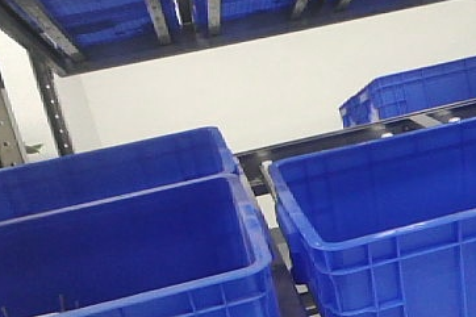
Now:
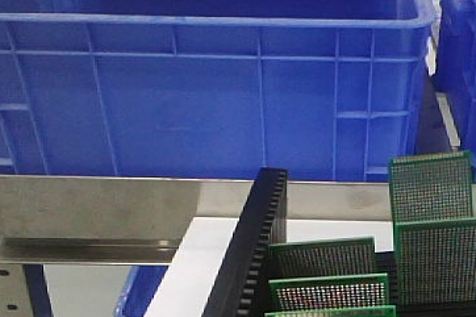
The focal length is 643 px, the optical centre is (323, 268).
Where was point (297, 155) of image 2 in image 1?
out of view
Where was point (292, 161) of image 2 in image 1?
out of view
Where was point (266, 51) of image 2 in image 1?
out of view
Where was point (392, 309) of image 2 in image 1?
out of view
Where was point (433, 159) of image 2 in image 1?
out of view
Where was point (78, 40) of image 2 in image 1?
out of view
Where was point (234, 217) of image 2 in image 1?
out of view
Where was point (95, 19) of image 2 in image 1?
out of view
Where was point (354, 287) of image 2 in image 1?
out of view
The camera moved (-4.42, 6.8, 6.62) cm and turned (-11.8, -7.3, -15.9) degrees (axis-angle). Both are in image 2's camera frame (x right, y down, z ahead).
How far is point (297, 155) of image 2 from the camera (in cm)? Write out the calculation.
Match in image 1: out of view, so can't triangulate
Estimated depth: about 59.2 cm
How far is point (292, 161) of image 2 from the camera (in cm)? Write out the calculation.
Match in image 1: out of view, so can't triangulate
Estimated depth: about 59.6 cm
